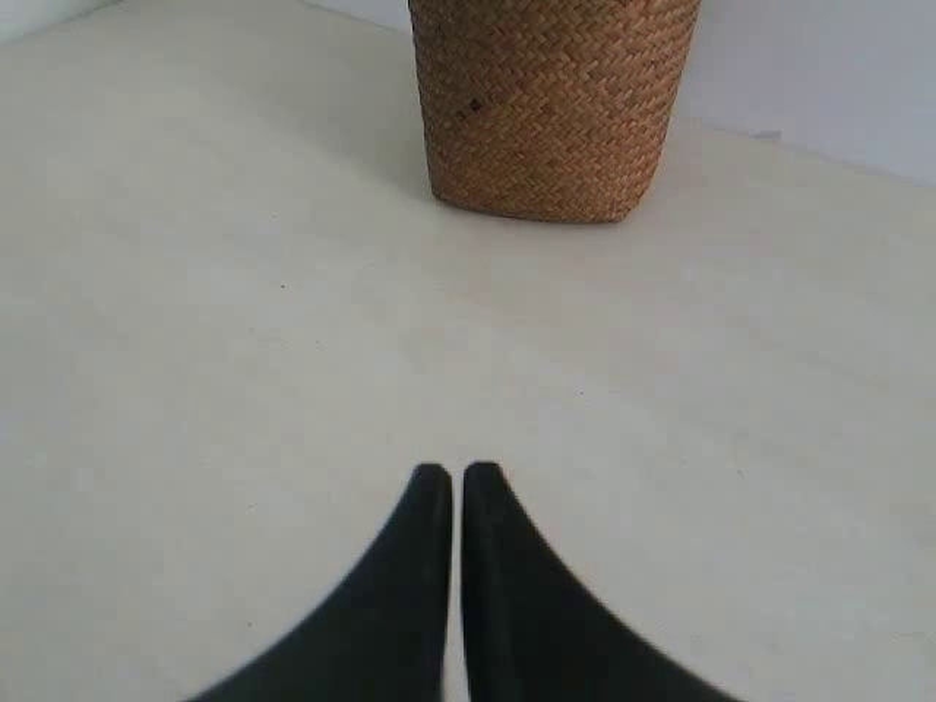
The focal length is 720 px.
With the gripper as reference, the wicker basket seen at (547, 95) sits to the right.
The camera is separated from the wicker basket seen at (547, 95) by 49.4 centimeters.
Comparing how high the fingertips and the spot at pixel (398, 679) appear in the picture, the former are higher.
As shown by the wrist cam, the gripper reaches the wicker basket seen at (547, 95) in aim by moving up.
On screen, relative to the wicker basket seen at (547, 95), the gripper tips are lower.
